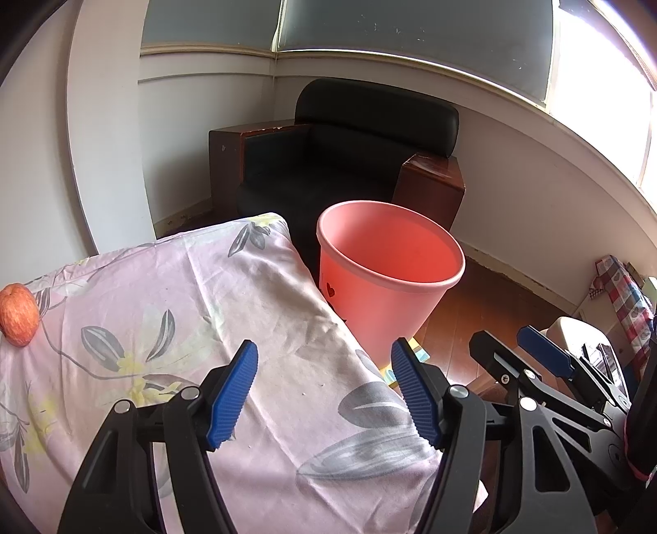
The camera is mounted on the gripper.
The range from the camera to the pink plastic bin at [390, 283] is 27.1 cm.
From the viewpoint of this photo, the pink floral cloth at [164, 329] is 22.6 cm away.
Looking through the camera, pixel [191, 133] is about 101.2 cm away.
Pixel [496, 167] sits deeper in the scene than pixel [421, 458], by 83.4 cm.
